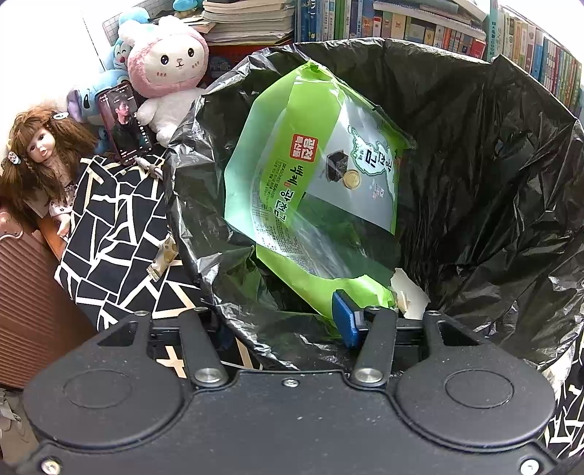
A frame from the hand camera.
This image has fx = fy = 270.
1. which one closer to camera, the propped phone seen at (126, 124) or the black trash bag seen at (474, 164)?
black trash bag
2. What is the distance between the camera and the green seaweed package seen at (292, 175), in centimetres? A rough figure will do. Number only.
19
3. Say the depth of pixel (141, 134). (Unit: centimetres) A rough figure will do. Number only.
46
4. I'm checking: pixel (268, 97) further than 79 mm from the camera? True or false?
True
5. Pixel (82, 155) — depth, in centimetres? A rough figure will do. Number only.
41
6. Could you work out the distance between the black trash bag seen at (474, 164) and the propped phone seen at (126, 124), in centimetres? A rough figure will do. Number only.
57
